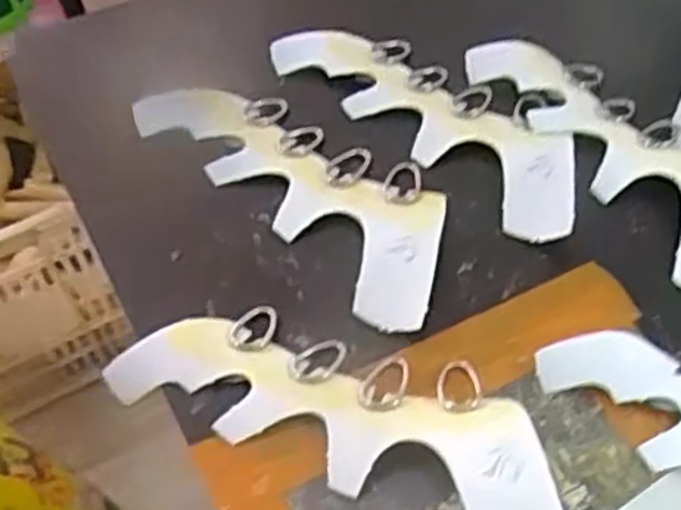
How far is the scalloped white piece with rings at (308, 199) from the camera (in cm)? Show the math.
Endpoints: (147, 97), (421, 328)
Actual size: about 19.4 cm
Size in the image = sqrt((421 - 147)^2 + (328 - 97)^2) = 358 px
Focal length: about 850 px
Distance = focal length * actual size / size in the image = 850 * 19.4 / 358 = 46.1 cm
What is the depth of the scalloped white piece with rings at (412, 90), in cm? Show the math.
Endpoints: (271, 44), (574, 216)
Actual size: about 20.1 cm
Size in the image = sqrt((574 - 271)^2 + (216 - 44)^2) = 348 px
Distance = focal length * actual size / size in the image = 850 * 20.1 / 348 = 49.1 cm
